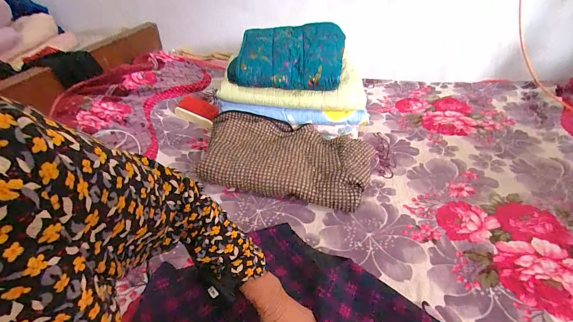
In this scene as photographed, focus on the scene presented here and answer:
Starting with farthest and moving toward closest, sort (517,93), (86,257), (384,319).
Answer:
(517,93)
(384,319)
(86,257)

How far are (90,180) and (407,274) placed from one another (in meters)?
0.585

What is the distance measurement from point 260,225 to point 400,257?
330 millimetres

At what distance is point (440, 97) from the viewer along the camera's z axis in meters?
1.194

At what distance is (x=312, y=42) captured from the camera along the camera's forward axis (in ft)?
2.777

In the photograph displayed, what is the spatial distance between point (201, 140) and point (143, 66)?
471 mm

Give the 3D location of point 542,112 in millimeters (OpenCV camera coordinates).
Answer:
(1021, -195, 1082)

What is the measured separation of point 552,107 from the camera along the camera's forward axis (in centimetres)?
110.2

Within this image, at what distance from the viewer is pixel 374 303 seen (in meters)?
0.494

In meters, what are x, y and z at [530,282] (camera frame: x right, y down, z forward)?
(0.495, 0.247, 0.550)

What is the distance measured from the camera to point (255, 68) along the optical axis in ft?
2.867

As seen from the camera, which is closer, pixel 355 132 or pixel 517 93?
pixel 355 132

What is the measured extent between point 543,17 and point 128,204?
5.473 feet

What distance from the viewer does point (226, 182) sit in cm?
73.6

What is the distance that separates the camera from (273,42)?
87.3 cm

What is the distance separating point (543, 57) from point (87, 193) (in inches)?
67.91

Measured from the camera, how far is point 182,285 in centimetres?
51.5

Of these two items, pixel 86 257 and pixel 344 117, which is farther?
pixel 344 117

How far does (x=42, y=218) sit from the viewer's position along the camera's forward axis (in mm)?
160

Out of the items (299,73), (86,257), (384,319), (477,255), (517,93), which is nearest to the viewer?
(86,257)

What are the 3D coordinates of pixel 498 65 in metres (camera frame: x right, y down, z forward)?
(0.954, -0.431, 1.221)

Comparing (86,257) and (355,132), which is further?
(355,132)

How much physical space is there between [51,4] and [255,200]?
139.7 cm
